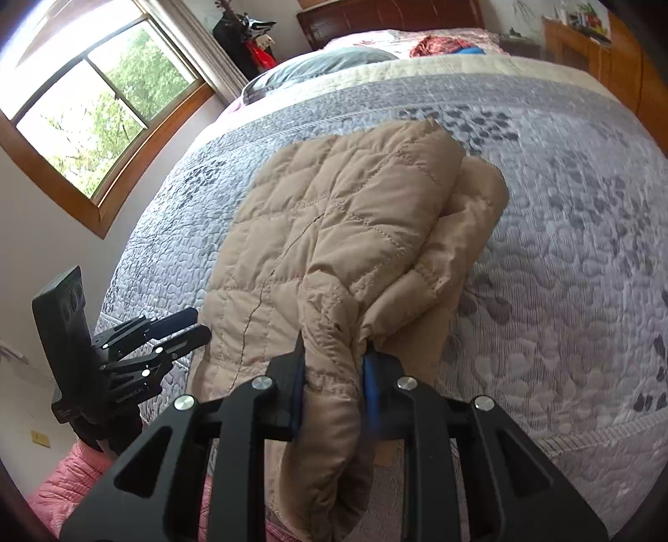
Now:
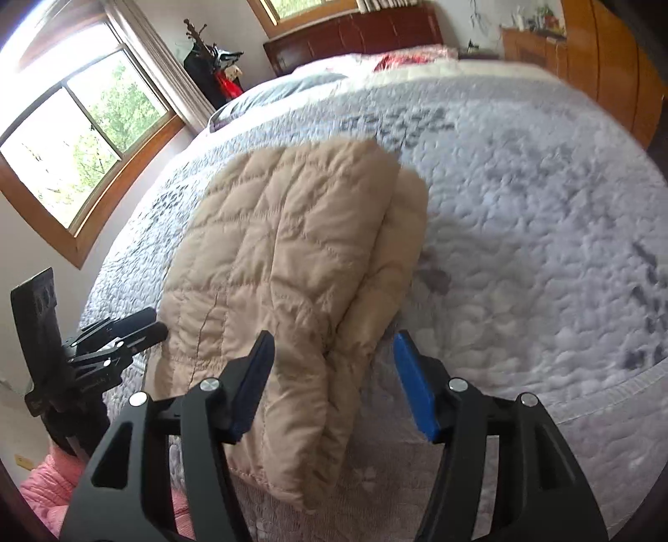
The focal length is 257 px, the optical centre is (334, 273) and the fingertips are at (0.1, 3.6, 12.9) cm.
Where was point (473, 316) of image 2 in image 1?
[526, 349]
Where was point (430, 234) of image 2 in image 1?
[496, 261]
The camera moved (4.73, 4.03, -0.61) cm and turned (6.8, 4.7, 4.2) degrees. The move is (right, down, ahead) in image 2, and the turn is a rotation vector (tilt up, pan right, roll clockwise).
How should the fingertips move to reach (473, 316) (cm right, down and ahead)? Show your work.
Match in image 1: (526, 349)
Lens distortion: too large to triangulate
Depth by eye ≈ 18.2 cm
Right of the camera ≈ 11.2 cm
Down from the camera ≈ 3.5 cm
Offset = (right, down, depth) − fingertips = (11.2, 3.5, 18.2) − (0.1, 3.6, 12.9) = (11.1, -0.1, 5.3) cm
Between the fingers? no
